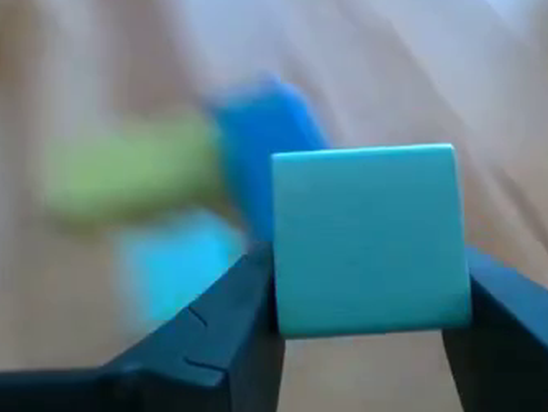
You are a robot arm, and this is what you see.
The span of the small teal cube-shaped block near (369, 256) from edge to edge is 2.9 centimetres.
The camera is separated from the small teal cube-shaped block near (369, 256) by 8.3 centimetres.
